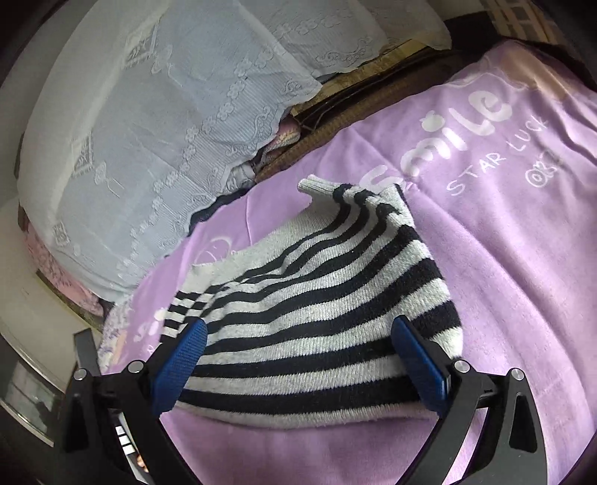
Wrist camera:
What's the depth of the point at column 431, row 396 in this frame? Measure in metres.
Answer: The photo places the point at column 431, row 396 at a depth of 0.063 meters.
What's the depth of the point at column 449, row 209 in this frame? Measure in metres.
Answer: The photo places the point at column 449, row 209 at a depth of 0.154 meters.
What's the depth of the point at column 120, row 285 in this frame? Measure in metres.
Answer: The photo places the point at column 120, row 285 at a depth of 0.833 meters.
